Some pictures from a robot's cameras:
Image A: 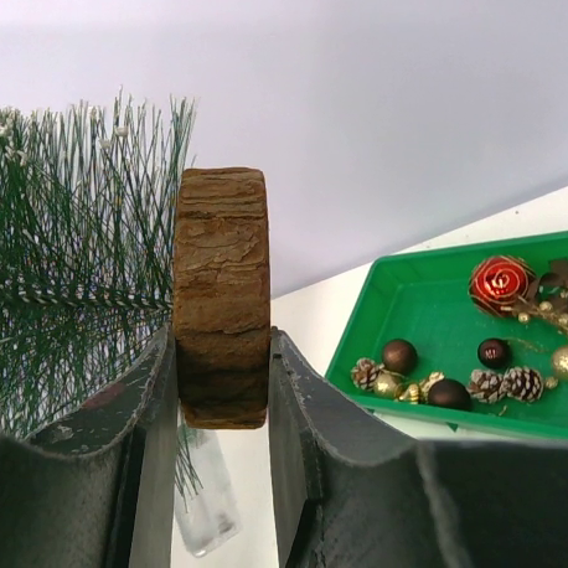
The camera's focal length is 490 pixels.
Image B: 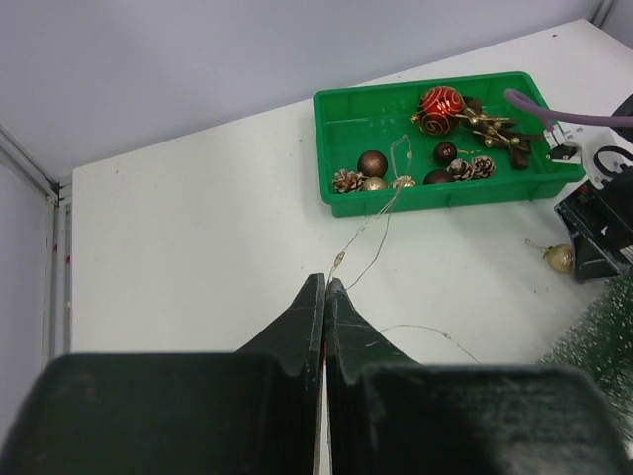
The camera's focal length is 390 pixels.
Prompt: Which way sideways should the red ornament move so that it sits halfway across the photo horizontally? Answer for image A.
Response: Left.

